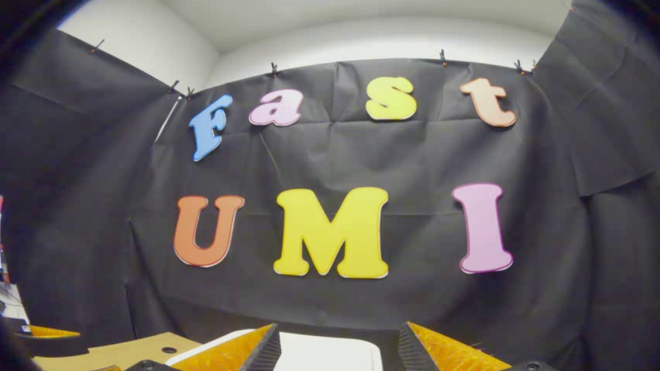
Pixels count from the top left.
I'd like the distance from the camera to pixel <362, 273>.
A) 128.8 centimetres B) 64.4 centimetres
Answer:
B) 64.4 centimetres
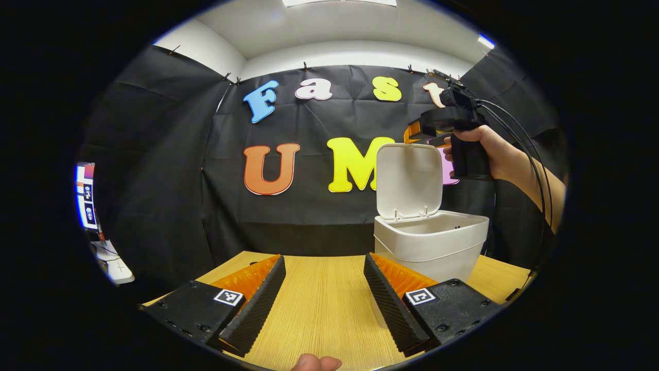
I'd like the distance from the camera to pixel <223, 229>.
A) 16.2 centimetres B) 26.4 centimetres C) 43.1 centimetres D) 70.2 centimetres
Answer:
D) 70.2 centimetres
